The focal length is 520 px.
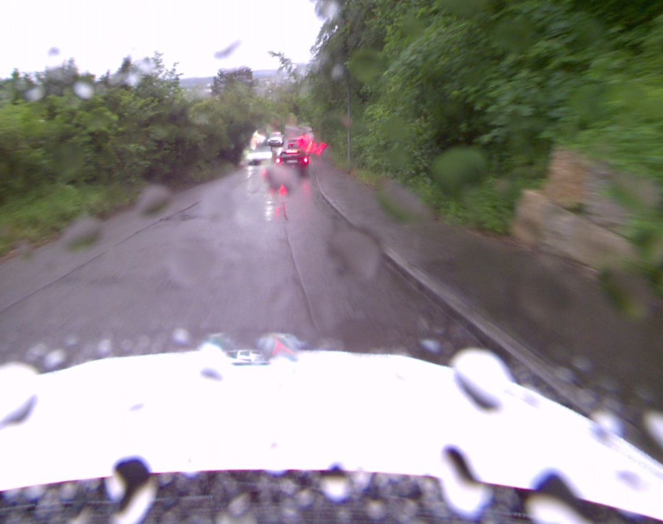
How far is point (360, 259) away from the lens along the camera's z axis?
7464mm

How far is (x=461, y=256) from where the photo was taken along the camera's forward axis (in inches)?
264

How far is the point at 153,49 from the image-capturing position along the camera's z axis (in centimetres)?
1693

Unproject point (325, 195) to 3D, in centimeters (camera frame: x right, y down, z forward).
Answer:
(-29, -202, 1598)

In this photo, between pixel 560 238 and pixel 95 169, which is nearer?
pixel 560 238

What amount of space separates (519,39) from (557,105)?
146 centimetres

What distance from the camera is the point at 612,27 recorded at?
25.7ft

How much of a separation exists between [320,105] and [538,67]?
37246 mm

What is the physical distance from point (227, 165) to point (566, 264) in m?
26.0

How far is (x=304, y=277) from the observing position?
20.7ft

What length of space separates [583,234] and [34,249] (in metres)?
7.27

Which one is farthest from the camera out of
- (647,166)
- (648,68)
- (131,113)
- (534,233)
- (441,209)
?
(131,113)

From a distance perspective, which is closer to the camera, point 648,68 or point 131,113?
point 648,68

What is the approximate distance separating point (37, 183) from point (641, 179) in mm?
10103

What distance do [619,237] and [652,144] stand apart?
0.93m

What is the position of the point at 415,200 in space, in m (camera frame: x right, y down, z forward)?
(1.69, -1.35, 11.56)

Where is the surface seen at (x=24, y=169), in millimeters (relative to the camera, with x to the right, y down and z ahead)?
(-5942, -1673, 9128)

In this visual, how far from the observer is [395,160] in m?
15.5

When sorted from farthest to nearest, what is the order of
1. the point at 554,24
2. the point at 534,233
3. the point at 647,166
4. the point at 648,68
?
1. the point at 554,24
2. the point at 534,233
3. the point at 648,68
4. the point at 647,166

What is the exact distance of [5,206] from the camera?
8098 millimetres

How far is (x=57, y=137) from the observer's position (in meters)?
11.1

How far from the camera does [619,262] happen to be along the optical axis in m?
5.39

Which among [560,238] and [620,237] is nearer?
[620,237]
